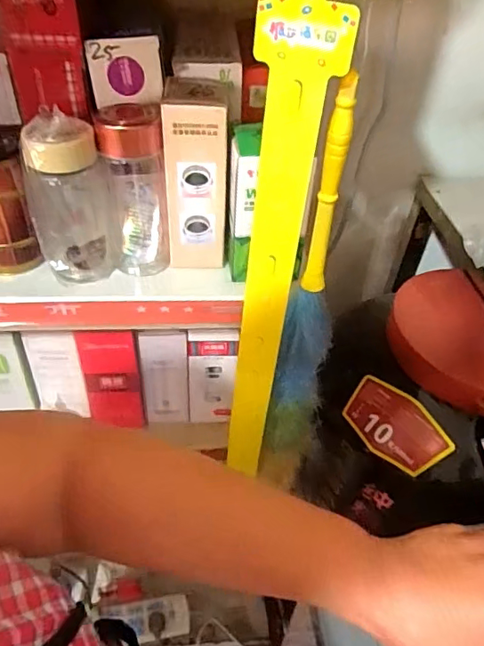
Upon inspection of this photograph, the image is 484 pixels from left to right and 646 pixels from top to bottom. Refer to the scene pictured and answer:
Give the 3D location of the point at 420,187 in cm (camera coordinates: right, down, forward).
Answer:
(29.7, -22.6, 85.8)

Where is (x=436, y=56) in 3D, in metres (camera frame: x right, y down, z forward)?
(0.287, -0.393, 0.761)

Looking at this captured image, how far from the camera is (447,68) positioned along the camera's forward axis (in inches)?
30.18

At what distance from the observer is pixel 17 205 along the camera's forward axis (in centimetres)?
52.3

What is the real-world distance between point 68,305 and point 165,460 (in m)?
0.292

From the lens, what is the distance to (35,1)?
0.465m

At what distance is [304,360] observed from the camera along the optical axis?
1.682 feet

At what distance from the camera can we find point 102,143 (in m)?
0.487

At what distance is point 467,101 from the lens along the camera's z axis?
783mm

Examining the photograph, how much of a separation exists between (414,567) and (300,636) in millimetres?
1003

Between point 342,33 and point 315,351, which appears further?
point 315,351

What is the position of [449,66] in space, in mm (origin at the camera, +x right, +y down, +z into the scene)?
(307, -380, 763)

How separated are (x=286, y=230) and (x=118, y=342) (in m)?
0.327

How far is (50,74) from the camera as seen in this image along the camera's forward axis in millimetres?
503

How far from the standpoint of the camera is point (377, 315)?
885 mm

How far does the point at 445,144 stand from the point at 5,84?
0.645 metres

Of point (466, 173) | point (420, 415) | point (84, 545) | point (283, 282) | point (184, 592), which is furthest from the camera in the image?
point (184, 592)

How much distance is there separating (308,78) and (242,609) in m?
1.138

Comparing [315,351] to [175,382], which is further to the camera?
[175,382]

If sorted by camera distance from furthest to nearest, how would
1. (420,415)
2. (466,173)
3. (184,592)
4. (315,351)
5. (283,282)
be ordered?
(184,592) → (466,173) → (420,415) → (315,351) → (283,282)

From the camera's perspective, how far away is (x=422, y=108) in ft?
2.675

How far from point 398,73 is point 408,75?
0.016m

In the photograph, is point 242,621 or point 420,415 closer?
point 420,415
